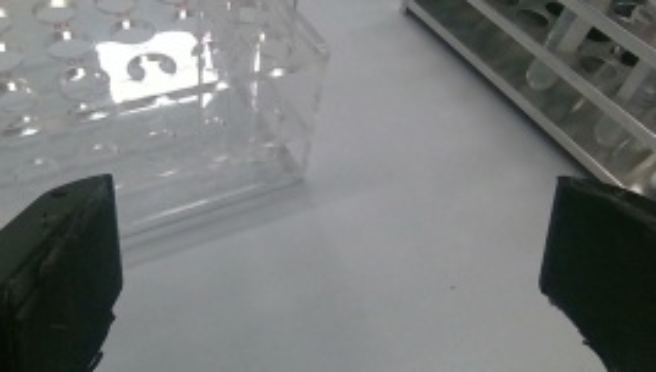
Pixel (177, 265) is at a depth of 0.214 m.
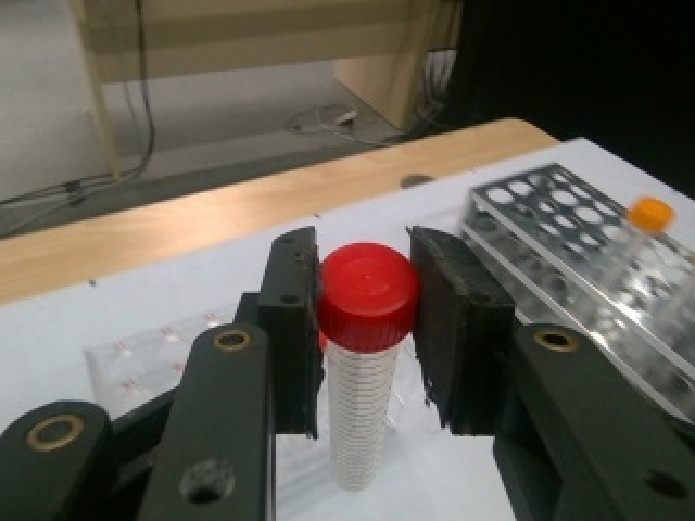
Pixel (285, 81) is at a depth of 2.281 m.
